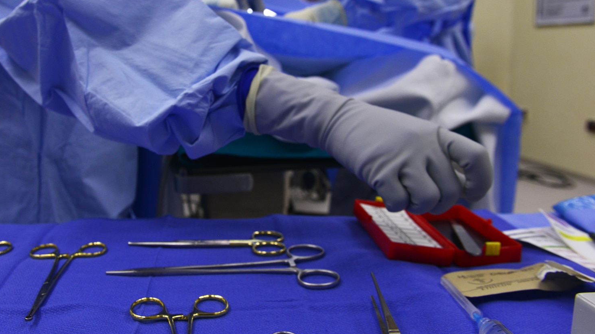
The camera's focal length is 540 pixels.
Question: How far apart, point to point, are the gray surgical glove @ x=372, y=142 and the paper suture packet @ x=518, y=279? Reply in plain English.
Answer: 5.8 inches or so.

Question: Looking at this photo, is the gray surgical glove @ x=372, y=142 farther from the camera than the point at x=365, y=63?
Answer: no

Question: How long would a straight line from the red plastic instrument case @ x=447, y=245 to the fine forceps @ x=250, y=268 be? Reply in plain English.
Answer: ~6.6 inches

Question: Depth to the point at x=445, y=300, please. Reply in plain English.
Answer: The depth is 15.4 inches.

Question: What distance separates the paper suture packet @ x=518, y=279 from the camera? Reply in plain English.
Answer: I'd estimate 16.2 inches.

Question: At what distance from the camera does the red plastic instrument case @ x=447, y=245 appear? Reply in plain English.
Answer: The camera is 17.9 inches from the red plastic instrument case @ x=447, y=245.

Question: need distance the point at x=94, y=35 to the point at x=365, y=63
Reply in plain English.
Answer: About 13.7 inches apart.

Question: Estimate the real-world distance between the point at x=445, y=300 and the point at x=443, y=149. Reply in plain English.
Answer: Around 4.6 inches.

